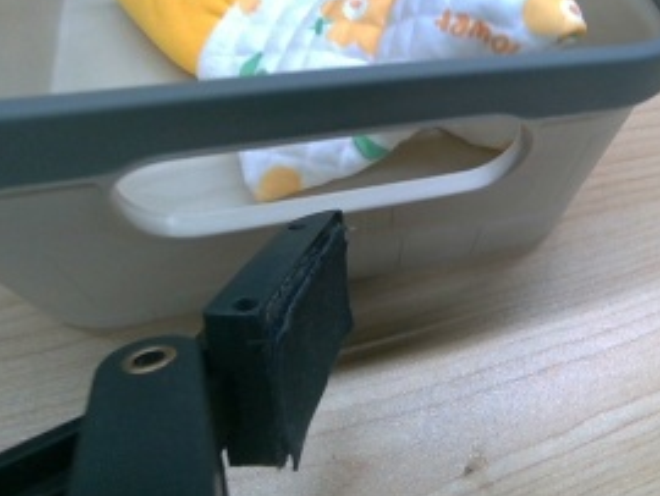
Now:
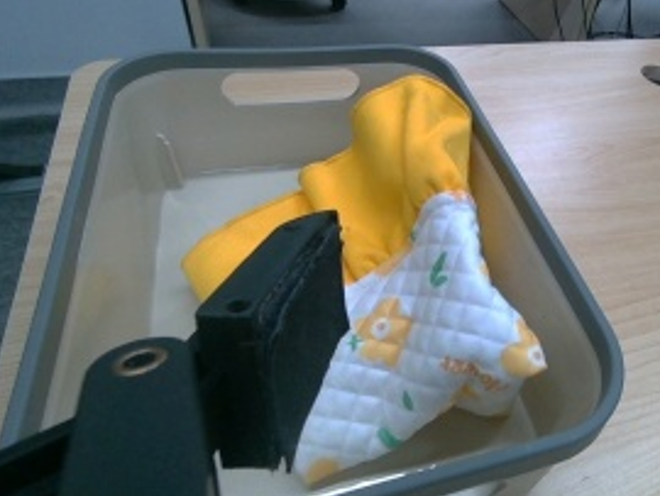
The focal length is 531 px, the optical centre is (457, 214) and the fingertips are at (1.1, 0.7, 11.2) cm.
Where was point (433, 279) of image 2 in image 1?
out of view
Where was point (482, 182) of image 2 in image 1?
out of view
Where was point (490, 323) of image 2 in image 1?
out of view
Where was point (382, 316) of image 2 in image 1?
out of view
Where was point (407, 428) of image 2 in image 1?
[390, 134]
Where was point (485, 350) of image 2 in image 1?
out of view
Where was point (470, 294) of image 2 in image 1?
out of view
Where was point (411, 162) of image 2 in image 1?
out of view
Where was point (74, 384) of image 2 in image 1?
out of view
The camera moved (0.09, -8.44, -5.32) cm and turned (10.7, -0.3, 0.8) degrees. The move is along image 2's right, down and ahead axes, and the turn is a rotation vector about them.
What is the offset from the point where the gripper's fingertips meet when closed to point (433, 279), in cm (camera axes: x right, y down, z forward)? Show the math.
In image 1: out of view, so can't triangulate
Estimated depth ≈ 22.6 cm
Right of the camera = (x - centre x) × depth / focal length = (433 - 457) × 22.6 / 531 = -1.0 cm
Down from the camera = (y - centre y) × depth / focal length = (279 - 214) × 22.6 / 531 = 2.8 cm
Offset = (right, down, depth) - fingertips = (-1.0, 2.8, 22.6) - (1.1, 0.7, 11.2) = (-2.1, 2.1, 11.4) cm
Would the fingertips close on that exact spot? no
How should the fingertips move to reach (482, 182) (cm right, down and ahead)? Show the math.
In image 1: out of view, so can't triangulate
Estimated depth ≈ 29.0 cm
Right of the camera = (x - centre x) × depth / focal length = (482 - 457) × 29.0 / 531 = 1.4 cm
Down from the camera = (y - centre y) × depth / focal length = (182 - 214) × 29.0 / 531 = -1.7 cm
Offset = (right, down, depth) - fingertips = (1.4, -1.7, 29.0) - (1.1, 0.7, 11.2) = (0.3, -2.4, 17.8) cm
Would the fingertips close on that exact spot? no
